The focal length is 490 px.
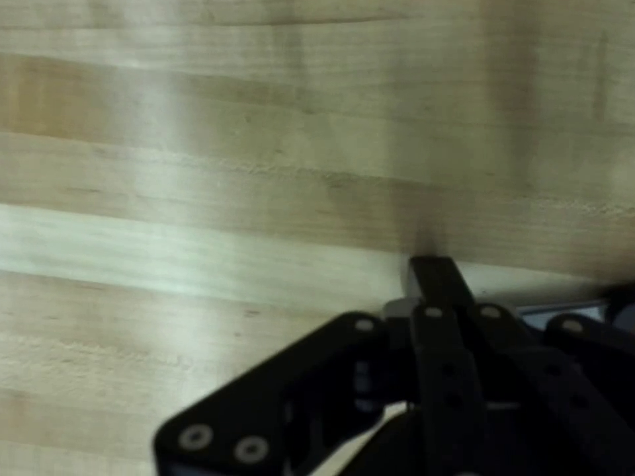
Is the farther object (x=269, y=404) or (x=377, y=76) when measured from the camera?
(x=377, y=76)

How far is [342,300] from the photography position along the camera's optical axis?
7.05 inches

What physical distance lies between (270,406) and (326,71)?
0.360 feet

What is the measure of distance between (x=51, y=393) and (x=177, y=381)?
0.055 metres

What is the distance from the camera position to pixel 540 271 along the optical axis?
16.7cm

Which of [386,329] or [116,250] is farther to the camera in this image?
[116,250]

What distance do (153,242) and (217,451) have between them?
0.376 ft

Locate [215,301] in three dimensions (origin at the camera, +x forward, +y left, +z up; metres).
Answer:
(0.186, 0.038, -0.024)

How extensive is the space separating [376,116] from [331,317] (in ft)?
0.245

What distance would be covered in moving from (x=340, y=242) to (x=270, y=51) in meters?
0.068

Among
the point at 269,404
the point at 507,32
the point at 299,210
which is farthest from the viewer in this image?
the point at 299,210

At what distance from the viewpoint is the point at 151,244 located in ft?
0.600

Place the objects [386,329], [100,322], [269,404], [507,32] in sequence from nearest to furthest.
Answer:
[269,404]
[386,329]
[507,32]
[100,322]

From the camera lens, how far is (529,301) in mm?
170

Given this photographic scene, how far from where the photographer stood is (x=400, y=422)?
0.295 ft

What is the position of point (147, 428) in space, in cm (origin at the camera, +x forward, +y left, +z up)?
(20.5, 7.0, -7.9)

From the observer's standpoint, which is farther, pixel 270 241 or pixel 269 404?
pixel 270 241

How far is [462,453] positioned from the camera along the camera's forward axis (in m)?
0.071

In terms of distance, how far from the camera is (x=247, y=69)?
0.161 m

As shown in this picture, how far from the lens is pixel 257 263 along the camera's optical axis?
0.589 feet

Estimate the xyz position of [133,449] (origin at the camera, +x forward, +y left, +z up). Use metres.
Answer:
(0.209, 0.077, -0.089)

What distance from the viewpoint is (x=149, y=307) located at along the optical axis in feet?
0.623

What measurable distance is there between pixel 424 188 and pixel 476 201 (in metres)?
0.018
